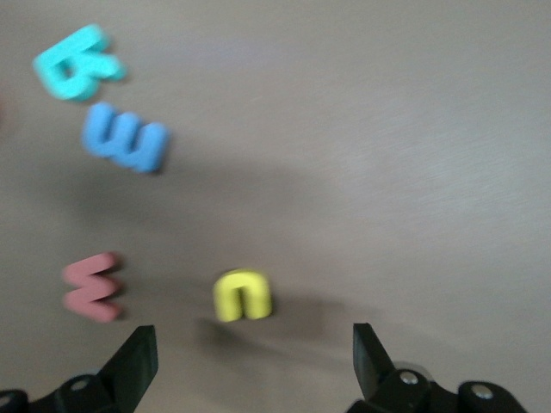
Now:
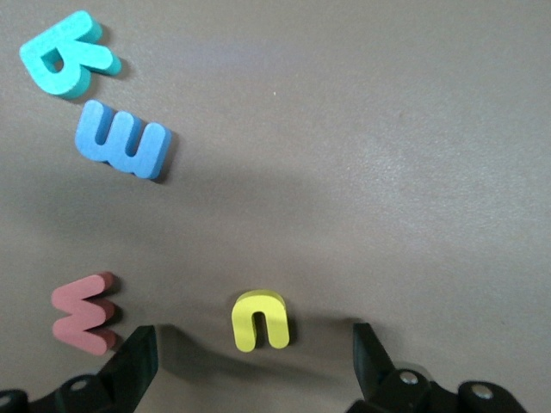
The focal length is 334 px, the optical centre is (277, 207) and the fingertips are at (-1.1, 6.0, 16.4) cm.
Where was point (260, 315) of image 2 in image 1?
[243, 290]
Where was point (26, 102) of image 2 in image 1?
[38, 105]
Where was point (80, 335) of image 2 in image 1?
[87, 305]
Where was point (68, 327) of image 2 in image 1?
[77, 299]
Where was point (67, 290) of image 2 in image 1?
[77, 267]
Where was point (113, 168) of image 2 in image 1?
[115, 162]
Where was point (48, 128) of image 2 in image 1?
[57, 127]
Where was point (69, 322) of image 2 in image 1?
[78, 294]
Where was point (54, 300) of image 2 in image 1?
[65, 276]
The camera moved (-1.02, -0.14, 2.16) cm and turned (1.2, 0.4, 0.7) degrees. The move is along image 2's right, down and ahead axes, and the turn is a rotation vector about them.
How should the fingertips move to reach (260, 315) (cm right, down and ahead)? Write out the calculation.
In image 1: (243, 290)
Lens distortion: small
Corrected for the turn = (243, 290) rotated by (-1.2, -0.4, -0.7) degrees = (242, 298)
Shift in x = 242 - 260 = -18 px
Pixels from centre = 242 - 277 = -35 px
Depth = (focal length * move right - pixels from centre * move ahead) / shift = (334 * (-1.02) - (-35) * 2.16) / (-18) = (-340.68 - (-75.6)) / (-18) = -265.08 / (-18) = 14.7 cm
Right of the camera = (x - centre x) * depth / focal length = (260 - 277) * 14.7 / 334 = -0.7 cm
Down from the camera = (y - centre y) * depth / focal length = (315 - 207) * 14.7 / 334 = 4.8 cm
From the fingertips = (right, down, depth) - fingertips = (-0.7, 4.8, 14.7) - (-1.1, 6.0, 16.4) = (0.4, -1.2, -1.7) cm
Would closing now pinch that exact spot? maybe
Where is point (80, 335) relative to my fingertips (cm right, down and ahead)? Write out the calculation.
In image 1: (87, 305)
Lens distortion: small
Corrected for the turn = (87, 305) rotated by (-1.2, -0.4, -0.7) degrees = (84, 315)
Shift in y = 315 - 335 = -20 px
Pixels from centre = 315 - 207 = 108 px
Depth = (focal length * move down - pixels from centre * move ahead) / shift = (334 * (-0.14) - 108 * 2.16) / (-20) = (-46.76 - 233.28) / (-20) = -280.04 / (-20) = 14.0 cm
Right of the camera = (x - centre x) * depth / focal length = (80 - 277) * 14.0 / 334 = -8.3 cm
Down from the camera = (y - centre y) * depth / focal length = (335 - 207) * 14.0 / 334 = 5.4 cm
From the fingertips = (right, down, depth) - fingertips = (-8.3, 5.4, 14.0) - (-1.1, 6.0, 16.4) = (-7.2, -0.6, -2.4) cm
Would closing now pinch that exact spot? no
